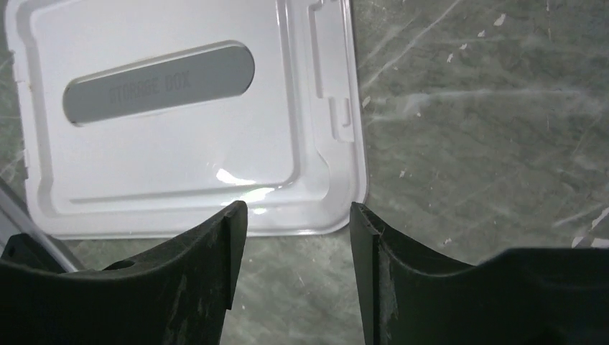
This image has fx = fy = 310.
Project the fingertip-to-white lid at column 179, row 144 vector onto the approach axis: how long is it?
A. 0.07m B. 0.04m C. 0.27m D. 0.14m
A. 0.07m
In image terms, is the white lid left of the end effector?
A. Yes B. No
A. Yes
